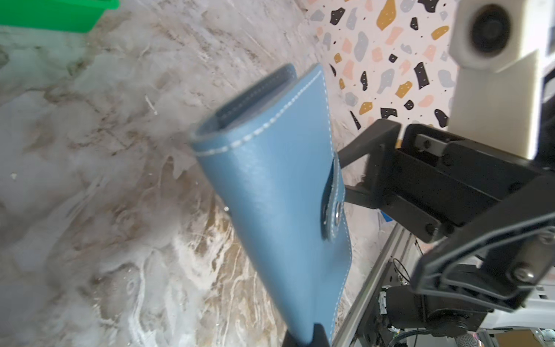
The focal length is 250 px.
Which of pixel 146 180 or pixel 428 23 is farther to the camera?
pixel 428 23

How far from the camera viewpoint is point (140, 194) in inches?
8.40

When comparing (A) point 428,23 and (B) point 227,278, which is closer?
(B) point 227,278

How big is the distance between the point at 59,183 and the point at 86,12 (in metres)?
0.120

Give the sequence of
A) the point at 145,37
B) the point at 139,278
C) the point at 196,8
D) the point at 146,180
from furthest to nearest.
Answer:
1. the point at 196,8
2. the point at 145,37
3. the point at 146,180
4. the point at 139,278

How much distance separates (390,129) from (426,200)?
0.054 metres

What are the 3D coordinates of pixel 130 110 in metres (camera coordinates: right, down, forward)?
(-0.124, -0.049, 0.235)

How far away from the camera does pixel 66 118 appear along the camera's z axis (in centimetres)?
20.0

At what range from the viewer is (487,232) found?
9.5cm

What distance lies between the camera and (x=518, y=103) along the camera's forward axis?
118mm

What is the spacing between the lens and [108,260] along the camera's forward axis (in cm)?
18.2

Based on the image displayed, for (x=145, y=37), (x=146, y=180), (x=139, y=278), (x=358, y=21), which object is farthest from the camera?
(x=358, y=21)

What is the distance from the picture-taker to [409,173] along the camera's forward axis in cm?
17.6

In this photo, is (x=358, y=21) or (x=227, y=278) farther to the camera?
(x=358, y=21)

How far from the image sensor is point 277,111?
62mm

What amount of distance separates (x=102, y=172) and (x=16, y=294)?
8.3 cm

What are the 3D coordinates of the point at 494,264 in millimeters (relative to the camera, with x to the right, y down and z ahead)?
(111, 43, 113)

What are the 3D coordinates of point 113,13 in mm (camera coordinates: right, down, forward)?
(-148, -136, 261)

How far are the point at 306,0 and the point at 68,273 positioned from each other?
0.763 metres

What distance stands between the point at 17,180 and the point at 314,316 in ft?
0.635

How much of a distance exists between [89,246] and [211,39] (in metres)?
0.267

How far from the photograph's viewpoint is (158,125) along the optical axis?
0.249m

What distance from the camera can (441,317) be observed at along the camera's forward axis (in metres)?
0.319
